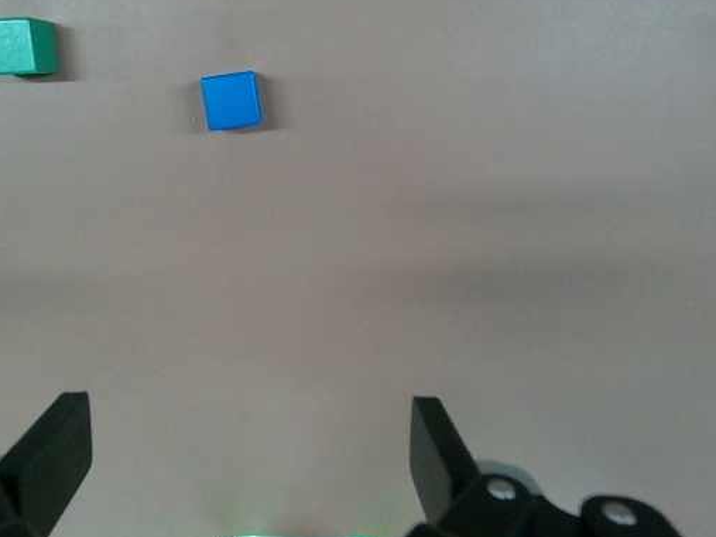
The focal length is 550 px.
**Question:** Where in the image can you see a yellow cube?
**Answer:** This photo doesn't show any yellow cube.

**Question:** At which pixel can you see a blue cube, and how far away, in millimetres?
**Answer:** x=229, y=101, 505 mm

**Question:** Find the green cube. Give the pixel, then the depth in millimetres.
**Answer:** x=16, y=45, 494 mm

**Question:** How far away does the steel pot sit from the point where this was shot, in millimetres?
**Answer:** I don't see any steel pot in this image.

